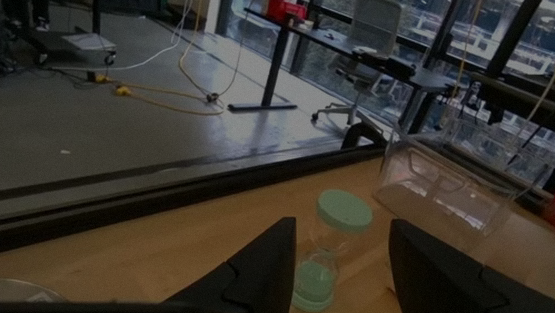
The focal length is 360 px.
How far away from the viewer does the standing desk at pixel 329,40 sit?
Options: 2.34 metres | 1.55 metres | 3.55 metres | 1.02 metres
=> 2.34 metres
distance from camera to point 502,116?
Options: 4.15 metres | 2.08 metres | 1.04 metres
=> 1.04 metres
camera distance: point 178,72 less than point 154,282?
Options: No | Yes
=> No
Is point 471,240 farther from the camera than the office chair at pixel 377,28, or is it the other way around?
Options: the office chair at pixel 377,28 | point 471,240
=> the office chair at pixel 377,28
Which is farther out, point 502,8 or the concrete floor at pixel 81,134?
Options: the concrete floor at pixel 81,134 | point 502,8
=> point 502,8
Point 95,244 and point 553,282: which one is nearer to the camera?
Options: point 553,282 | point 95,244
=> point 95,244
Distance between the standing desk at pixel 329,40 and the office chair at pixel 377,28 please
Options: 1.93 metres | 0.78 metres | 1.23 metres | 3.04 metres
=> 0.78 metres
